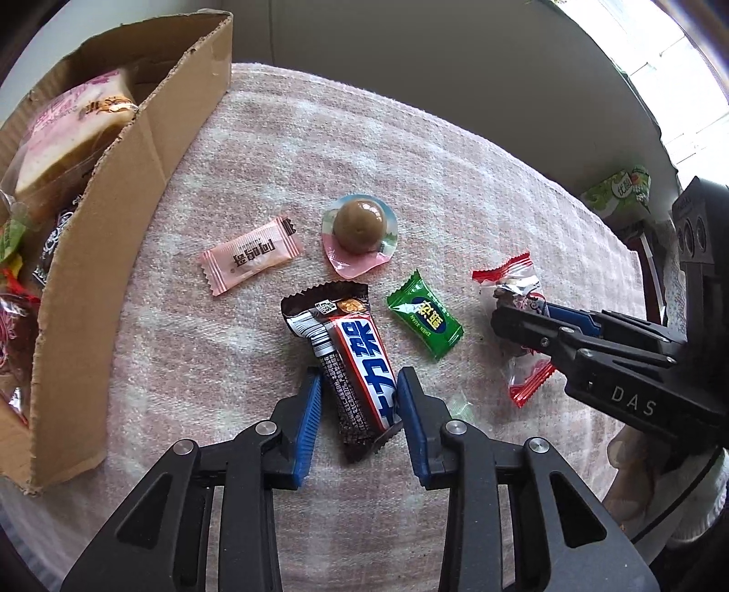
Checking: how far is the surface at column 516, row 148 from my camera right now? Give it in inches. 24 inches.
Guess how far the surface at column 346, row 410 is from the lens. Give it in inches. 4 inches.
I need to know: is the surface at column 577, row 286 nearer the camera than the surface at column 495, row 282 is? No.
